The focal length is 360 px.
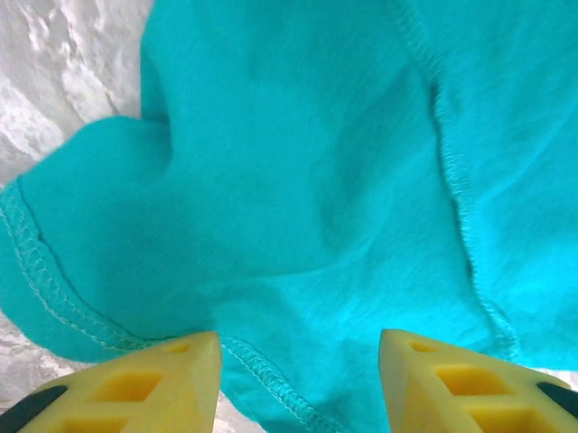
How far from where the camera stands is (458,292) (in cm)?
13.3

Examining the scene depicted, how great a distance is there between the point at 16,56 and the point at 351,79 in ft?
0.288

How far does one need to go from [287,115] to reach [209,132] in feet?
0.077

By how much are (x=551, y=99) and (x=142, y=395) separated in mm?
148

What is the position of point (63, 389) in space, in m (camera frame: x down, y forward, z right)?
(0.031, 0.063, -0.041)

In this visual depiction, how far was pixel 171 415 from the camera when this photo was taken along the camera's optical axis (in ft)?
0.199

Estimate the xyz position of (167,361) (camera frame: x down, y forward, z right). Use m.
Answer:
(0.030, 0.073, -0.026)

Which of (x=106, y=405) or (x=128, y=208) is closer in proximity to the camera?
(x=106, y=405)

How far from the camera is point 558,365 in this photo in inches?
6.08

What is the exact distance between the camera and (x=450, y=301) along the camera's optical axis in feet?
0.438

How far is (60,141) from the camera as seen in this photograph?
0.308ft

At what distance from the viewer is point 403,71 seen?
0.107 metres

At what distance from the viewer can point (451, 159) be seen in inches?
4.65

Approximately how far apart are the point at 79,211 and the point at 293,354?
8.4 cm

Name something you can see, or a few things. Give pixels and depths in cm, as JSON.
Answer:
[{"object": "plain teal-green soft fabric t-shirt", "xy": [316, 179], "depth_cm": 11.2}, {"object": "grey-white marbled worktop", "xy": [63, 63], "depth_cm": 8.9}]

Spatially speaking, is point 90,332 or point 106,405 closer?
point 106,405

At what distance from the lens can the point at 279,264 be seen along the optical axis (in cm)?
11.7

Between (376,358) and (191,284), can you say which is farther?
(376,358)
